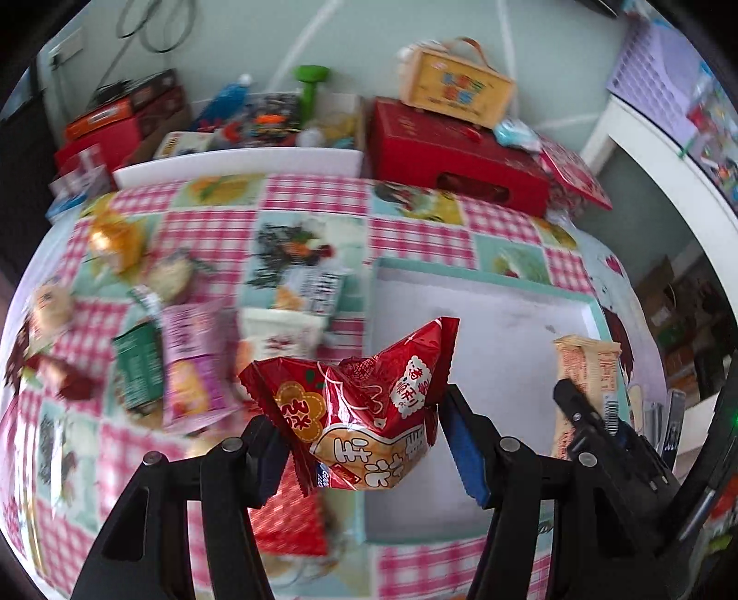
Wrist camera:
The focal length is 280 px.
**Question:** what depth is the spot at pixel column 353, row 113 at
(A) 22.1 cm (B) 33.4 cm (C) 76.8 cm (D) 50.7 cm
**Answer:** (D) 50.7 cm

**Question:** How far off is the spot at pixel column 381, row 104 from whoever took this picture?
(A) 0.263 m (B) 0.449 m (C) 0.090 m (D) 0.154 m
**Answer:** (B) 0.449 m

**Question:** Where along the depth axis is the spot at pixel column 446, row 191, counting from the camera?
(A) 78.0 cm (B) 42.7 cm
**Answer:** (B) 42.7 cm

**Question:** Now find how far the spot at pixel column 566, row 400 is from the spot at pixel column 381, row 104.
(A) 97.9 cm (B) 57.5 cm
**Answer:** (B) 57.5 cm

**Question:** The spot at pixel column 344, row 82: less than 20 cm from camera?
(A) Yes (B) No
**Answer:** (B) No

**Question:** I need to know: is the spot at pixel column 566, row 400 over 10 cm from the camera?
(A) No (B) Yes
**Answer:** (B) Yes

